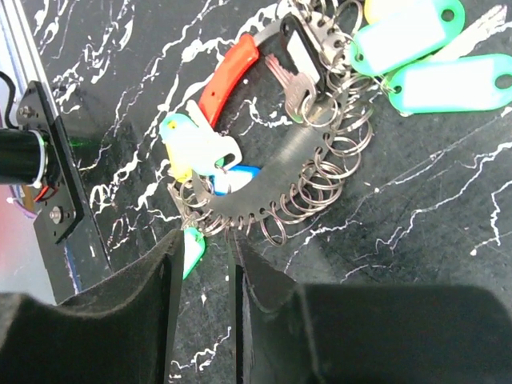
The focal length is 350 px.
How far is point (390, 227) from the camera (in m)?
0.167
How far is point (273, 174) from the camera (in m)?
0.201
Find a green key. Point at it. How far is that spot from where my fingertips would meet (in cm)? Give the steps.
Where the fingertips would meet: pixel (203, 236), depth: about 14.9 cm
Green key: pixel (474, 83), depth: about 14.2 cm
Forward = object depth - fingertip depth = 14.2 - 14.9 = -0.7 cm
Right of the fingertips: about 11.2 cm
Down from the fingertips: about -6.4 cm
Total distance = sqrt(forward^2 + right^2 + down^2) = sqrt((-0.7)^2 + 11.2^2 + (-6.4)^2) = 12.9 cm
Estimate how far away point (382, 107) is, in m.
0.169
